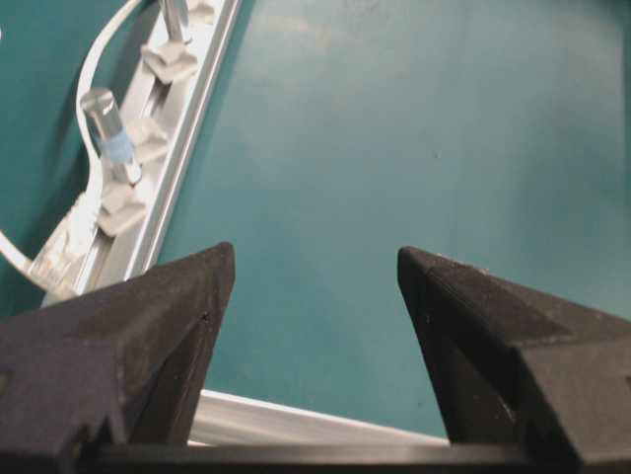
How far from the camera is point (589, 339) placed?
0.303 ft

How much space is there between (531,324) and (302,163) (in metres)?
0.22

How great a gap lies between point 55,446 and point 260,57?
10.87 inches

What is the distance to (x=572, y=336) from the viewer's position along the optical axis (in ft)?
0.31

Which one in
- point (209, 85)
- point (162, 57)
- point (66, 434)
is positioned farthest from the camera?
point (209, 85)

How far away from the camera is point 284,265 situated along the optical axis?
0.28 metres

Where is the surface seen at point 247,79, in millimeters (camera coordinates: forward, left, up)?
(328, 30, 80)

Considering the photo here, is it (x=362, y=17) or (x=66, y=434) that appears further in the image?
(x=362, y=17)

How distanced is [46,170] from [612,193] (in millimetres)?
276

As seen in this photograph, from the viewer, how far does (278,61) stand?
334 millimetres

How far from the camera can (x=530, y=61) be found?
0.34 metres

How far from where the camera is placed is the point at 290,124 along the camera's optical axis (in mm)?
317

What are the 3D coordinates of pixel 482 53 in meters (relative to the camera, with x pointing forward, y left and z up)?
(0.342, -0.097, 0.098)

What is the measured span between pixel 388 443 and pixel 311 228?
0.350ft

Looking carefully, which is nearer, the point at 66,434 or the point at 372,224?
the point at 66,434

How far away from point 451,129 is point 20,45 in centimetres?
23.1

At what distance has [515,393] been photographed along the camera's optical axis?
92 mm

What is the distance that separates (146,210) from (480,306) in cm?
17.8

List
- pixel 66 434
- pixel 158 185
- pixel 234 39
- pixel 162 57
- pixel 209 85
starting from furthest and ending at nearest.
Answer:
1. pixel 234 39
2. pixel 209 85
3. pixel 162 57
4. pixel 158 185
5. pixel 66 434

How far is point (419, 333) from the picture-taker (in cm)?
15.1

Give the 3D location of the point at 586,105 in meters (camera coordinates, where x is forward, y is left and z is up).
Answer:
(0.330, -0.149, 0.068)

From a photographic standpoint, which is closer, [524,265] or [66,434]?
[66,434]

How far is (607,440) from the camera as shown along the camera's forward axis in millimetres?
85
